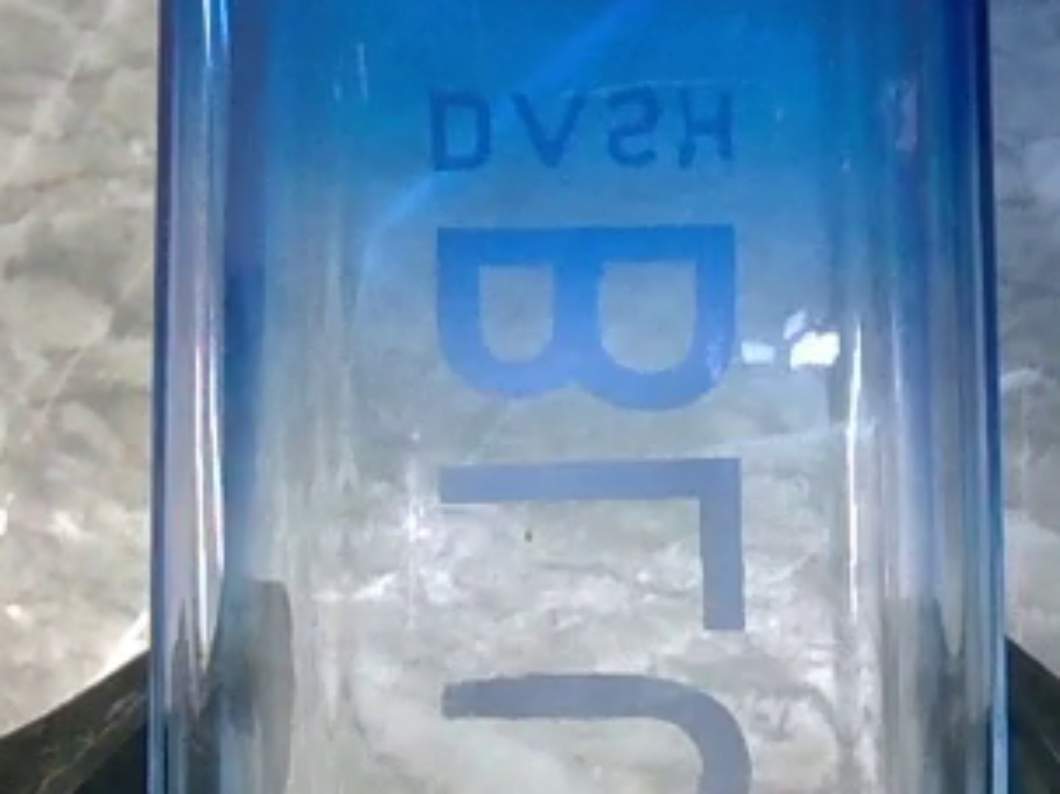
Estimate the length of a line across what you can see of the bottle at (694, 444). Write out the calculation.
Actual size ≈ 5.8 cm
Edges: (159, 444), (995, 444)
Apparent size = 995 − 159 = 836 px
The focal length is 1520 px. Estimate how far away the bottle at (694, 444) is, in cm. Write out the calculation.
Distance = focal length × actual size / apparent size = 1520 × 5.8 / 836 = 10.5 cm
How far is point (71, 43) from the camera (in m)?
0.272
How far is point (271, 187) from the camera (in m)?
0.105
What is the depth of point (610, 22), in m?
0.106
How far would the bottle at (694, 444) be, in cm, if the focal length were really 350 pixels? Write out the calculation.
Distance = focal length × actual size / apparent size = 350 × 5.8 / 836 = 2.4 cm
